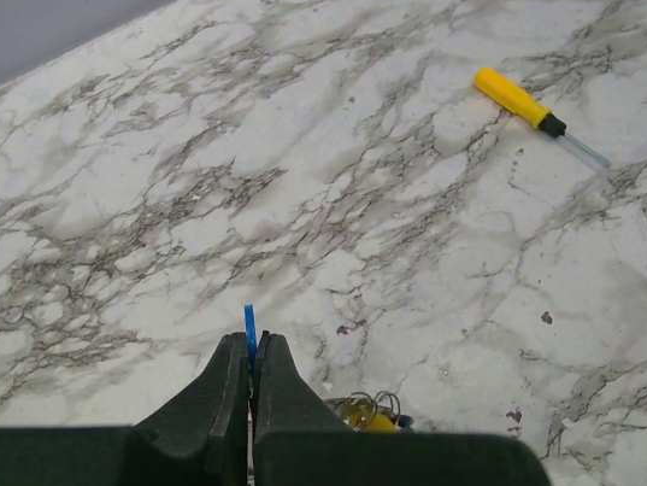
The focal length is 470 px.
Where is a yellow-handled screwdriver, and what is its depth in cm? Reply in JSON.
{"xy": [489, 81], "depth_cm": 43.5}
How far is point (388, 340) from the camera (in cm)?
36.5
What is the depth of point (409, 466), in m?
0.032
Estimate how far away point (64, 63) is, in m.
0.590
